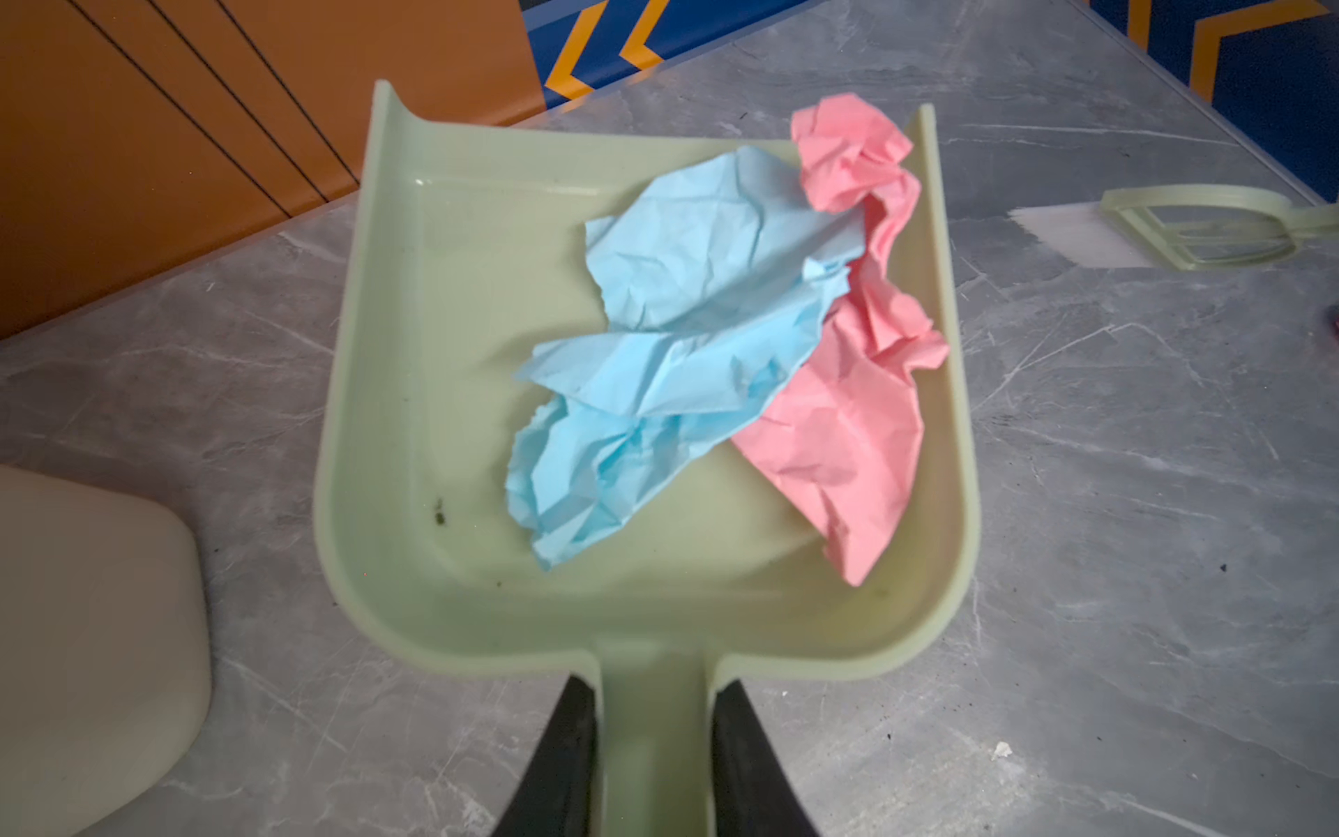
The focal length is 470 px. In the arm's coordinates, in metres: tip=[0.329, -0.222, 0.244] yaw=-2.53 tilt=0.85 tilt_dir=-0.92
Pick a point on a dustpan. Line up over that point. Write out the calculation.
Dustpan: pixel (708, 597)
Going straight down, the gripper lands at: (648, 680)
Offset right in the picture ≈ 0.014 m
Offset up in the picture ≈ 0.015 m
Picture right, in the arm's axes = (cos(yaw), sin(yaw)) = (cos(-2.53), sin(-2.53)) = (-0.819, -0.574)
Picture up, in the arm's axes = (-sin(yaw), cos(yaw)) = (0.574, -0.819)
Move = offset right * picture right + offset up * picture up = 0.014 * (-0.819, -0.574) + 0.015 * (0.574, -0.819) = (-0.003, -0.020) m
Goal = tip + move = (0.329, -0.222) + (-0.003, -0.020) = (0.326, -0.242) m
Length of the move = sqrt((-0.003)^2 + (-0.020)^2) = 0.02022 m
Lined up before moving (within 0.02 m)? 0.02022 >= 0.02, so no
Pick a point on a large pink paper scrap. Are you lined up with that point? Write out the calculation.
Large pink paper scrap: pixel (834, 440)
Going straight down, the gripper lands at: (648, 680)
Offset right in the picture ≈ 0.044 m
Offset up in the picture ≈ 0.046 m
Picture right, in the arm's axes = (cos(yaw), sin(yaw)) = (cos(-2.53), sin(-2.53)) = (-0.819, -0.574)
Picture up, in the arm's axes = (-sin(yaw), cos(yaw)) = (0.574, -0.819)
Move = offset right * picture right + offset up * picture up = 0.044 * (-0.819, -0.574) + 0.046 * (0.574, -0.819) = (-0.010, -0.063) m
Goal = tip + move = (0.329, -0.222) + (-0.010, -0.063) = (0.319, -0.285) m
Length of the move = sqrt((-0.010)^2 + (-0.063)^2) = 0.064 m
Lined up (within 0.02 m)? 0.064 >= 0.02, so no
